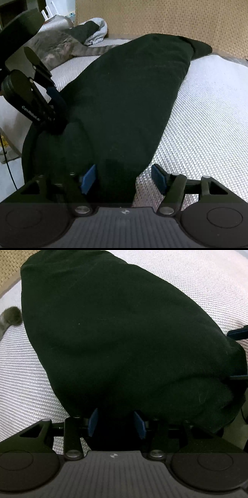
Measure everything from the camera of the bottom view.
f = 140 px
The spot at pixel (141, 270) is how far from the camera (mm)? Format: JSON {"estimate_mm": 165}
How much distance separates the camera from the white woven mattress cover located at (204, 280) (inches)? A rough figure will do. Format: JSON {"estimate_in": 7}
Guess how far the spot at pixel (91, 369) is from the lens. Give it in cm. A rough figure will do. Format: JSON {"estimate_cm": 14}
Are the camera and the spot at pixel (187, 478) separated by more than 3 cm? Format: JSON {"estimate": true}
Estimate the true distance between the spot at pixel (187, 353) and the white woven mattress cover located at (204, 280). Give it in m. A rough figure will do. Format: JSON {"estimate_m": 0.18}
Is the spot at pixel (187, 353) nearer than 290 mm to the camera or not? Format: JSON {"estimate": true}
